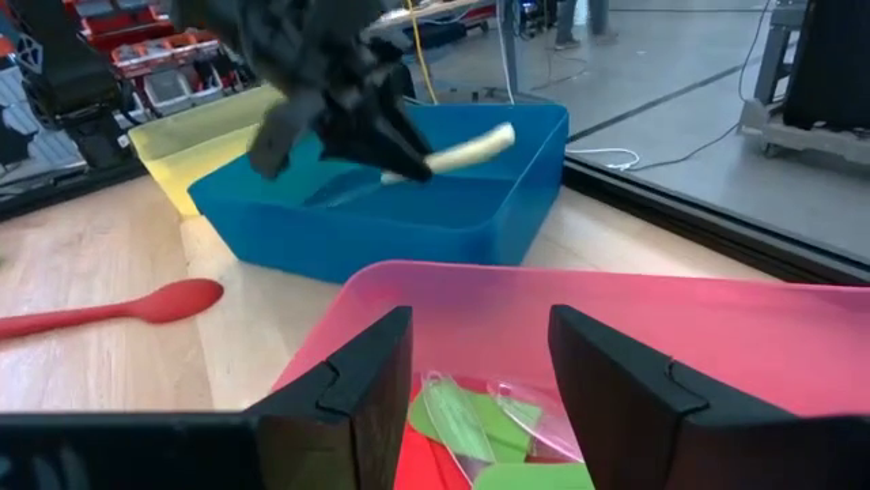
(1) For alignment with the red spoon, would you move the gripper left or right?
Solution: left
(2) Would the hand remain short of the red spoon following a 15 in forward move along its axis? True or false?
Solution: false
